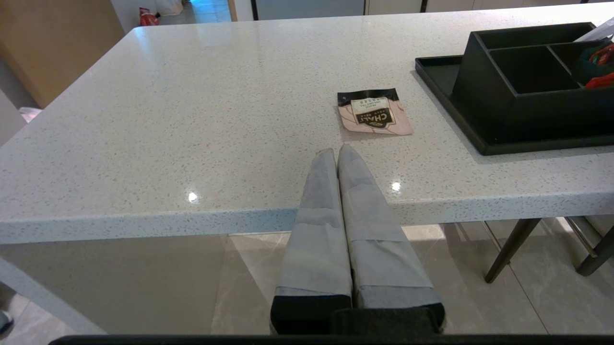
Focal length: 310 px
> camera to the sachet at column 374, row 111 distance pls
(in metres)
The camera is 0.426 m from the sachet at column 374, row 111.
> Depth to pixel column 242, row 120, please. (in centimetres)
It's 43.4 cm away.
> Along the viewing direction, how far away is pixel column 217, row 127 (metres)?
0.426 m from the camera.
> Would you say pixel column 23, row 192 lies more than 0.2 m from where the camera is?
Yes.
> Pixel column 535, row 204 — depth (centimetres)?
I'd say 31.1 cm.
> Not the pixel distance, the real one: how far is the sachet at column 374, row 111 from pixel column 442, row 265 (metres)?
About 1.032 m, straight-line.
